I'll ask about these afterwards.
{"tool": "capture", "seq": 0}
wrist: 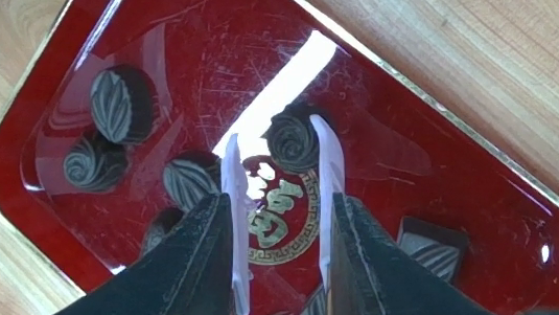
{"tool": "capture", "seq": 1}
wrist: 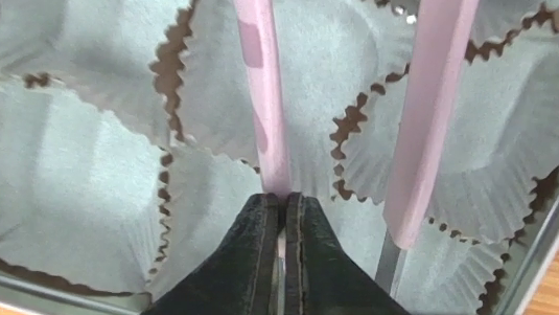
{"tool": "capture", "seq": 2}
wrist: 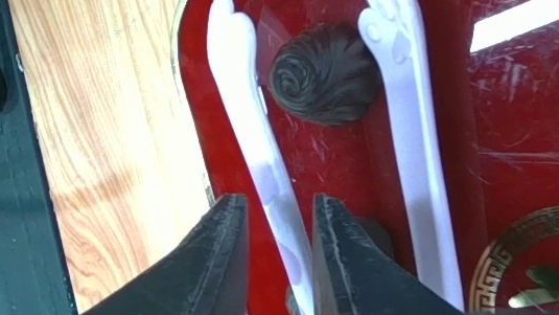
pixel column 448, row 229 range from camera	6.7 in
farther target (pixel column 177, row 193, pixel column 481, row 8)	Pixel column 177, row 193
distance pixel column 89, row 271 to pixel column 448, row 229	6.0 in
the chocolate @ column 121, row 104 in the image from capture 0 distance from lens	11.6 in
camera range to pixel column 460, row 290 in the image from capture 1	9.0 in
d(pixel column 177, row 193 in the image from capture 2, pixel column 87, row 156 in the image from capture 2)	1.9 in
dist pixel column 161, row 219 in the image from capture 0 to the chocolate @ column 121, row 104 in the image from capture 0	2.2 in
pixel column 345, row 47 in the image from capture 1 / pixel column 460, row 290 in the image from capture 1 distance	3.6 in
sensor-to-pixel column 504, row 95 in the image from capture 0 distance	10.3 in
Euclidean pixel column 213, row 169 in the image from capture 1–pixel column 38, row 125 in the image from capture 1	2.7 in
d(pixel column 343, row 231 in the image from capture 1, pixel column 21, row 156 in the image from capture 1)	4.6 in
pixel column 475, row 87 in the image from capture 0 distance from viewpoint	10.4 in
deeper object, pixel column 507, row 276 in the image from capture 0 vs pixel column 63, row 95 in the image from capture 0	Pixel column 63, row 95 in the image from capture 0
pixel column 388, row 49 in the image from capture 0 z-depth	10.8 in
